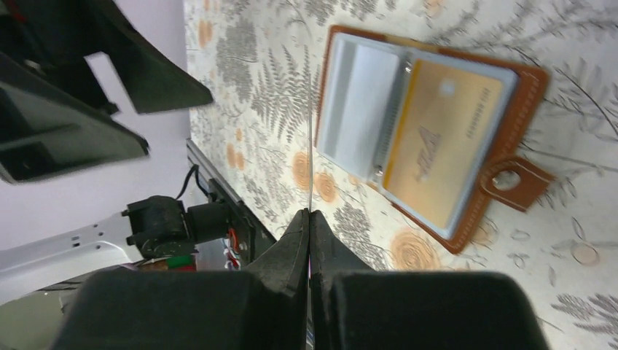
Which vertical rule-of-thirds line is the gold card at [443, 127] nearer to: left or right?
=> Right
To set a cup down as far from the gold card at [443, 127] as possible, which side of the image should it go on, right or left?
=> Left
